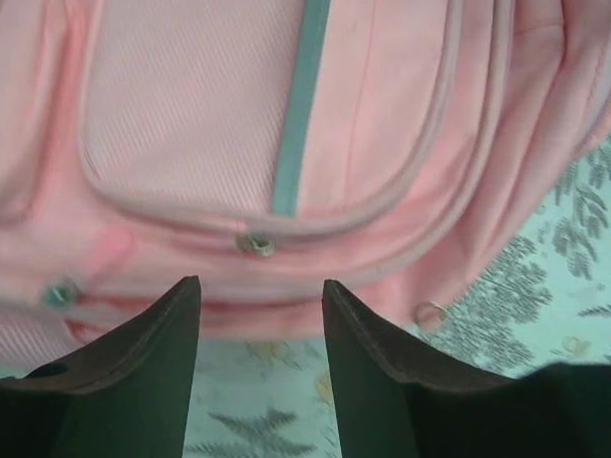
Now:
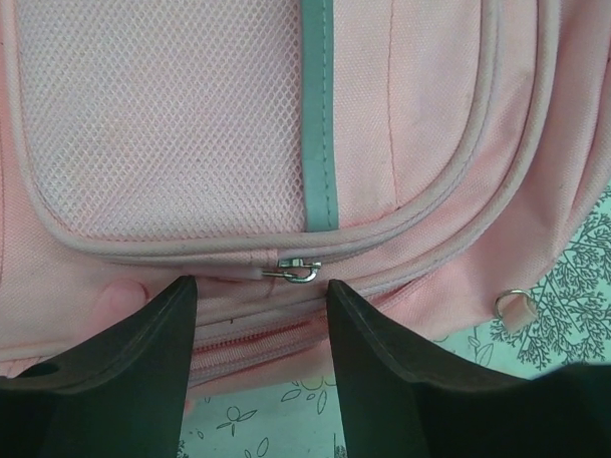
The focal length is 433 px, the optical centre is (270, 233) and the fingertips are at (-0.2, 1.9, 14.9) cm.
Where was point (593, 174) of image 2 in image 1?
[506, 221]
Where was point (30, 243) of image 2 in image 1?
[70, 184]
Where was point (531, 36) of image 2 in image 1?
[477, 111]
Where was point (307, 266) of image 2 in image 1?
[267, 241]
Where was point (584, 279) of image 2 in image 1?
[498, 314]
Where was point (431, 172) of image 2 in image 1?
[375, 186]
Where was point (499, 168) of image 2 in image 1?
[439, 206]
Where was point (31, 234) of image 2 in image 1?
[73, 178]
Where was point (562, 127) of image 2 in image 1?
[491, 182]
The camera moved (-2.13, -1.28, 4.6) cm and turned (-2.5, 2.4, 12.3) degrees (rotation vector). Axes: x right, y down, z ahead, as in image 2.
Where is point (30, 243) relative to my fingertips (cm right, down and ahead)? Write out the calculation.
In image 1: (70, 184)
Lens distortion: small
With the camera's turn undone = (70, 184) rotated by (2.5, -2.4, -12.3) degrees = (39, 211)
Shift in y = 211 - 243 = -32 px
Pixels from centre = 211 - 233 = -22 px
Depth = (focal length · move down - pixels from centre · move ahead) / shift = (433 · (-1.28) - (-22) · 4.6) / (-32) = (-554.24 - (-101.2)) / (-32) = -453.04 / (-32) = 14.2 cm
Right of the camera = (x - centre x) · depth / focal length = (30 - 270) · 14.2 / 433 = -7.9 cm
Down from the camera = (y - centre y) · depth / focal length = (243 - 233) · 14.2 / 433 = 0.3 cm
From the fingertips = (right, down, depth) - fingertips = (-7.9, 0.3, 14.2) - (-0.2, 1.9, 14.9) = (-7.7, -1.6, -0.7) cm
Is that point where the fingertips would close? no
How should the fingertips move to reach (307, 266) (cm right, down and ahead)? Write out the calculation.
In image 1: (267, 241)
Lens distortion: small
With the camera's turn undone = (267, 241) rotated by (2.5, -2.4, -12.3) degrees = (249, 225)
Shift in x = 249 - 307 = -58 px
Pixels from centre = 249 - 270 = -21 px
Depth = (focal length · move right - pixels from centre · move ahead) / shift = (433 · (-2.13) - (-21) · 4.6) / (-58) = (-922.29 - (-96.6)) / (-58) = -825.69 / (-58) = 14.2 cm
Right of the camera = (x - centre x) · depth / focal length = (307 - 270) · 14.2 / 433 = 1.2 cm
Down from the camera = (y - centre y) · depth / focal length = (266 - 233) · 14.2 / 433 = 1.1 cm
From the fingertips = (right, down, depth) - fingertips = (1.2, 1.1, 14.2) - (-0.2, 1.9, 14.9) = (1.4, -0.8, -0.7) cm
Is that point where the fingertips would close? maybe
